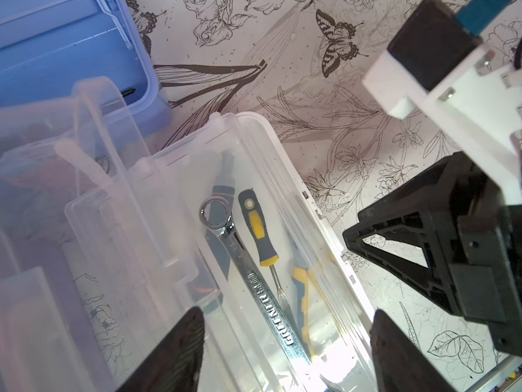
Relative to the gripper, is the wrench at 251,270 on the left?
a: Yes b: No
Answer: a: Yes
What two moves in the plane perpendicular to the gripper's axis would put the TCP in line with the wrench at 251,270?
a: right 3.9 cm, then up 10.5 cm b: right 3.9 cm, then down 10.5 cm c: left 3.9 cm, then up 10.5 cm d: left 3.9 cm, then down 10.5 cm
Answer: d: left 3.9 cm, then down 10.5 cm
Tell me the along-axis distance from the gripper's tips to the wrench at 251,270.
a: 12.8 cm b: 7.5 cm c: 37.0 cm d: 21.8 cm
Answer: a: 12.8 cm
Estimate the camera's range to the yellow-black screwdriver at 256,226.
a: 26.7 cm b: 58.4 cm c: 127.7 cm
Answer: a: 26.7 cm
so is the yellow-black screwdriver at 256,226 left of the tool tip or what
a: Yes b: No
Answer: a: Yes
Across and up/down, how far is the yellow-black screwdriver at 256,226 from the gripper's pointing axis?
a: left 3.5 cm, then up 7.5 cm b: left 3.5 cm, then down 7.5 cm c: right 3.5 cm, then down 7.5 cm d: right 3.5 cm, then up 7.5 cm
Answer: b: left 3.5 cm, then down 7.5 cm
